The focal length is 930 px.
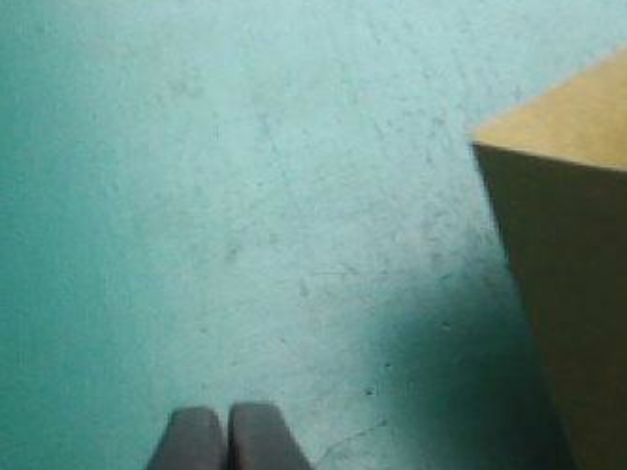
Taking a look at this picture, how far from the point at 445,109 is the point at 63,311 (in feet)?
0.623

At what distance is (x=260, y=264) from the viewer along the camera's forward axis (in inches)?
15.13

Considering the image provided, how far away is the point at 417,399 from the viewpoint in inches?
14.65

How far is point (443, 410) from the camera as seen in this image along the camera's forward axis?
0.372 meters

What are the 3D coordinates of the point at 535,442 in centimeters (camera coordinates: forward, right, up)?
(37.2, 8.5, -8.0)

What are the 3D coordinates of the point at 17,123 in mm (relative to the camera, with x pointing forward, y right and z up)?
(393, -128, 49)

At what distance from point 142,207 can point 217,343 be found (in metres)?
0.067

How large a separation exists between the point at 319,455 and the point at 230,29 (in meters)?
0.196

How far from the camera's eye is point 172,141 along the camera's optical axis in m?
0.400

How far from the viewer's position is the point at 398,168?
41.0 cm

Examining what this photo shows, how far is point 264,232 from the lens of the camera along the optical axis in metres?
0.390

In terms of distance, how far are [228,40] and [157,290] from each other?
0.410 feet

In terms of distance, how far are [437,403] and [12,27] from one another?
24.7 cm

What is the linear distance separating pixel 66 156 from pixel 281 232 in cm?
9.8

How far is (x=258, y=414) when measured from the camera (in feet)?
0.363

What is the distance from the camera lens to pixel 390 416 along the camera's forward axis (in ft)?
1.208

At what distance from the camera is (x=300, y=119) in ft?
1.352

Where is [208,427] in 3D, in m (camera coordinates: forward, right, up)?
(0.108, -0.012, -0.022)
